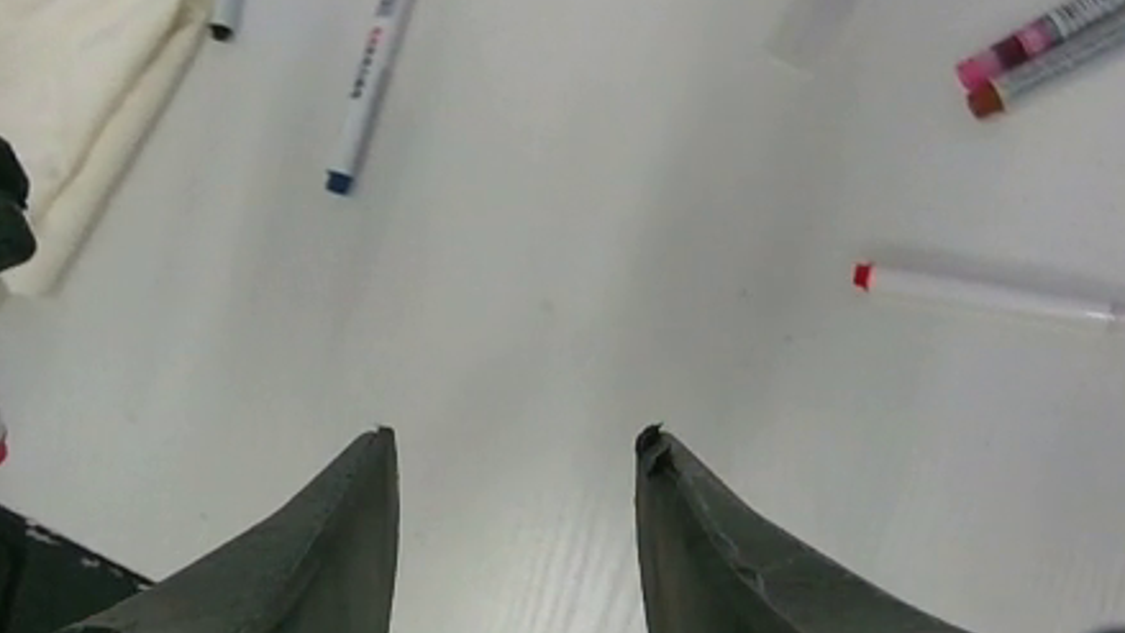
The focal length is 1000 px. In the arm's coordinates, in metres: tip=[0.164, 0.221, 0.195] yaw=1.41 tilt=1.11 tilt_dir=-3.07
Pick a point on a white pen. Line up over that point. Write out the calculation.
White pen: pixel (923, 288)
Where the gripper would land: (764, 472)
Error right in the picture ≈ 0.051 m
Error up in the picture ≈ 0.055 m
Picture right, in the arm's axes = (cos(yaw), sin(yaw)) = (cos(1.41), sin(1.41)) = (0.160, 0.987)
Picture up, in the arm's axes = (-sin(yaw), cos(yaw)) = (-0.987, 0.160)
Move = error right * picture right + error up * picture up = 0.051 * (0.160, 0.987) + 0.055 * (-0.987, 0.160) = (-0.046, 0.059) m
New position = tip + move = (0.164, 0.221) + (-0.046, 0.059) = (0.118, 0.280) m
Distance to move = sqrt((-0.046)^2 + 0.059^2) = 0.075 m
Lined up already (within 0.02 m)? 0.075 >= 0.02, so no
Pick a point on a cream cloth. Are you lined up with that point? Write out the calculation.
Cream cloth: pixel (42, 6)
Where the gripper would land: (764, 472)
Error right in the picture ≈ -0.321 m
Error up in the picture ≈ 0.218 m
Picture right, in the arm's axes = (cos(yaw), sin(yaw)) = (cos(1.41), sin(1.41)) = (0.160, 0.987)
Picture up, in the arm's axes = (-sin(yaw), cos(yaw)) = (-0.987, 0.160)
Move = error right * picture right + error up * picture up = -0.321 * (0.160, 0.987) + 0.218 * (-0.987, 0.160) = (-0.267, -0.282) m
New position = tip + move = (0.164, 0.221) + (-0.267, -0.282) = (-0.103, -0.061) m
Distance to move = sqrt((-0.267)^2 + (-0.282)^2) = 0.388 m
Lined up (within 0.02 m)? 0.388 >= 0.02, so no
